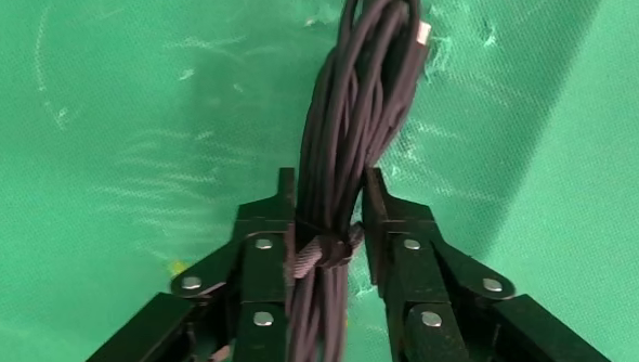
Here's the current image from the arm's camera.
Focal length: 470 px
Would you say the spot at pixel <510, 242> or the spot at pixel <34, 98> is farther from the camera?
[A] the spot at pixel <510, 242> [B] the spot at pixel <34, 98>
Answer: A
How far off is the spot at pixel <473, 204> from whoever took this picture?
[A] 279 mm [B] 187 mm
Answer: B
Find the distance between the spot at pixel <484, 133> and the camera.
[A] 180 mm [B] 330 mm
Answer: A
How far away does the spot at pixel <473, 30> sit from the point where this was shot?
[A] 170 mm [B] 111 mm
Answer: A
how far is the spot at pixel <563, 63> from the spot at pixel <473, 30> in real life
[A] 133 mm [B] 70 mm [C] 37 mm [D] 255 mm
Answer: C
